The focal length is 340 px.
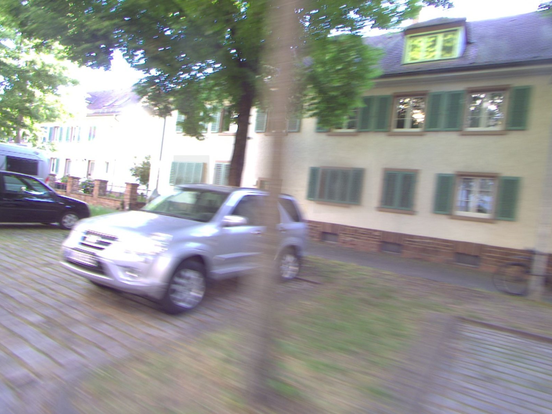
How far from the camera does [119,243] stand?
386cm

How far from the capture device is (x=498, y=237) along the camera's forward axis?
10711mm

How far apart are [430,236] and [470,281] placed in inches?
133

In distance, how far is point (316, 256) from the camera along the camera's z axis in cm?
933

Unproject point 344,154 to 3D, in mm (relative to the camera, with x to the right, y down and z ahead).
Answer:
(2783, -2032, 13713)

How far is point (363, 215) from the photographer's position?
1315 cm

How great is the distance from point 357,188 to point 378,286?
7.01 metres

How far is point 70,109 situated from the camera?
66.2 ft

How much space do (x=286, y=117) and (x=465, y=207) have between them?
11354 mm

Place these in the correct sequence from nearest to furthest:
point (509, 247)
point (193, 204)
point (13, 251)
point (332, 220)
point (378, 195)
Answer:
point (193, 204) → point (13, 251) → point (509, 247) → point (378, 195) → point (332, 220)

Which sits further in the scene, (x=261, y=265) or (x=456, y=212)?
(x=456, y=212)

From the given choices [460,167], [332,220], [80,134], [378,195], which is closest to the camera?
[460,167]

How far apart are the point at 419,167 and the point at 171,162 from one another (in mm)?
12930

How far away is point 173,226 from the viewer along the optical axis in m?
4.21

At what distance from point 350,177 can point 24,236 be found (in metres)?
10.5

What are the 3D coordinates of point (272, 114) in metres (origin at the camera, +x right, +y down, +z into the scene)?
(-0.02, -0.55, 2.14)

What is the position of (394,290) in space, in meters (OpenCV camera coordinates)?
(2.27, 1.54, 6.44)

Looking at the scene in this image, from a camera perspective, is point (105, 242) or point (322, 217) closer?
point (105, 242)

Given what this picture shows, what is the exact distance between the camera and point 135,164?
2182 cm

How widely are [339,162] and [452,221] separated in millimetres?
4729

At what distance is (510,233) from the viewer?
10.5 meters

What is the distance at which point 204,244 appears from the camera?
441cm

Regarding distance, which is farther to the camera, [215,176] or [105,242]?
[215,176]
